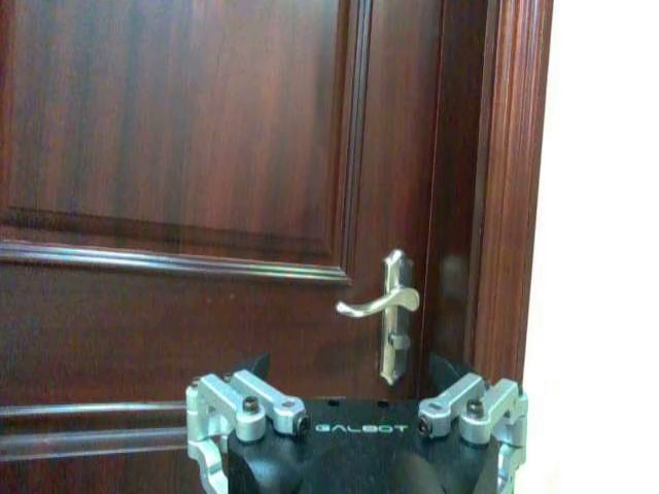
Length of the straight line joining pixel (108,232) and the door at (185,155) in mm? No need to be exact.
110 millimetres

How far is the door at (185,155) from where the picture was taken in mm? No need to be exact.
406 millimetres

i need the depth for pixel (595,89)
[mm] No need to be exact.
458 millimetres

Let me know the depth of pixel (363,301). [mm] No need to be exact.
477 millimetres

